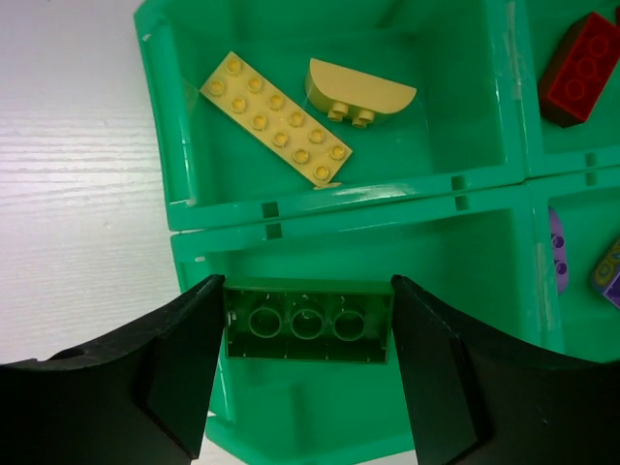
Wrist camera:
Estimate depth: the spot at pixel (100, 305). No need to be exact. 234 millimeters
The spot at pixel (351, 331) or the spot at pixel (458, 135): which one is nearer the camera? The spot at pixel (351, 331)
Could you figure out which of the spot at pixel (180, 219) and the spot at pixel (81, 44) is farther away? The spot at pixel (81, 44)
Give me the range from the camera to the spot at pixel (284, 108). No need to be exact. 229 millimeters
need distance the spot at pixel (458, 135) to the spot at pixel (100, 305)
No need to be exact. 235 millimeters
